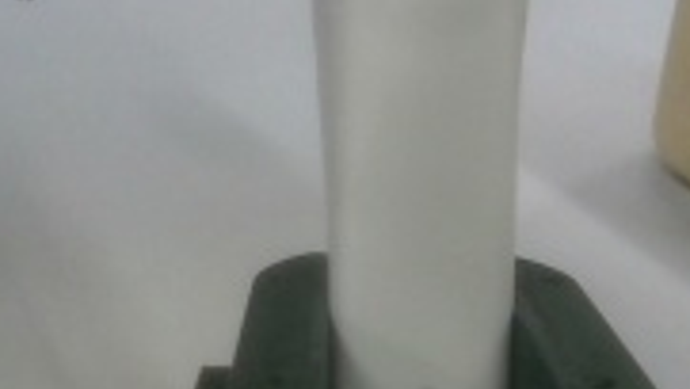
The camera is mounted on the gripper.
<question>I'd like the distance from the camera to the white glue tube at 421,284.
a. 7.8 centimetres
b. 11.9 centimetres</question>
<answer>a. 7.8 centimetres</answer>
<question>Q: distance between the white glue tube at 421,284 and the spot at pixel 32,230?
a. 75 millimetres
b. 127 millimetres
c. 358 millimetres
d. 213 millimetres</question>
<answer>d. 213 millimetres</answer>
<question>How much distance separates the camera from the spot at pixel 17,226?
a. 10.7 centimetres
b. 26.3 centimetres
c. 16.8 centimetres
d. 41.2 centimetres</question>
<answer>b. 26.3 centimetres</answer>
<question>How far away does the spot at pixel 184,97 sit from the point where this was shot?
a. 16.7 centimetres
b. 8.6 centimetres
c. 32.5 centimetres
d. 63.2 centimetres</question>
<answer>c. 32.5 centimetres</answer>
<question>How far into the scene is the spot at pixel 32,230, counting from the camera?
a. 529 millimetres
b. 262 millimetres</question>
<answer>b. 262 millimetres</answer>
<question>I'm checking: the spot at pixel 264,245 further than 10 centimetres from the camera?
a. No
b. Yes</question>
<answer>b. Yes</answer>
